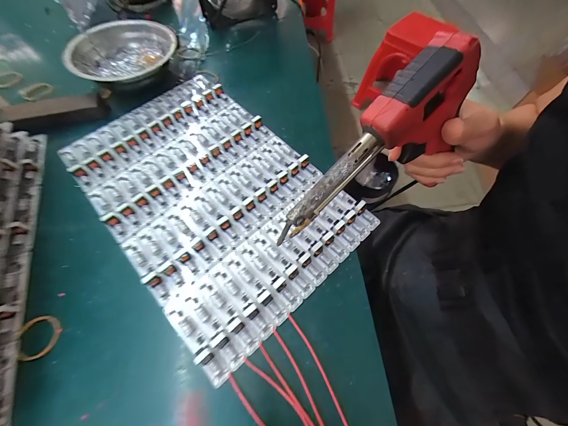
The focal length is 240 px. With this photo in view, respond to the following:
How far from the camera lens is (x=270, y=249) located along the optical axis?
0.21 m

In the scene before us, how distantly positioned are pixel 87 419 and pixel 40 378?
50 mm

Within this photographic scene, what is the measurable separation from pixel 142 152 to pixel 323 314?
25.6cm

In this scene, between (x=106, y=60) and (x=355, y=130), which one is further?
(x=355, y=130)

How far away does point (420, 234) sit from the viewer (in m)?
0.34

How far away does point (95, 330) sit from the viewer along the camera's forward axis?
0.20 metres

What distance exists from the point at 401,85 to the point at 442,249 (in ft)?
0.76

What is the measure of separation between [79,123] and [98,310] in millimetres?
240

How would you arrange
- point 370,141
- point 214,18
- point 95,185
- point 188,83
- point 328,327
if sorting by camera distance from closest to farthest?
point 370,141
point 328,327
point 95,185
point 188,83
point 214,18

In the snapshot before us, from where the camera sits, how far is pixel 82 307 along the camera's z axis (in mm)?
204

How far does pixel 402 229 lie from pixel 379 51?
1.12m

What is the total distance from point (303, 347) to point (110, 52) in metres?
0.45

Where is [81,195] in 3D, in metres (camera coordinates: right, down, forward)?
(-0.211, -0.018, 0.253)

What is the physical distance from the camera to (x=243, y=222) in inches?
9.06

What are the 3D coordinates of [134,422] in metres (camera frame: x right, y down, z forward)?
(-0.107, 0.150, 0.174)

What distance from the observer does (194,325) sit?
0.646 feet

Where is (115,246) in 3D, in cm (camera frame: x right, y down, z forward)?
(-15.7, 3.1, 22.7)

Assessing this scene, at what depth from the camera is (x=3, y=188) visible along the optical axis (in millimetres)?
236

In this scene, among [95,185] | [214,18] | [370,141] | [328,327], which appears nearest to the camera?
[370,141]

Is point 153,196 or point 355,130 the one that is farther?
point 355,130

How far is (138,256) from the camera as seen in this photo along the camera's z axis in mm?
215

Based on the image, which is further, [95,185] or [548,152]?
[95,185]

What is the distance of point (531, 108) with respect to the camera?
1.069 feet
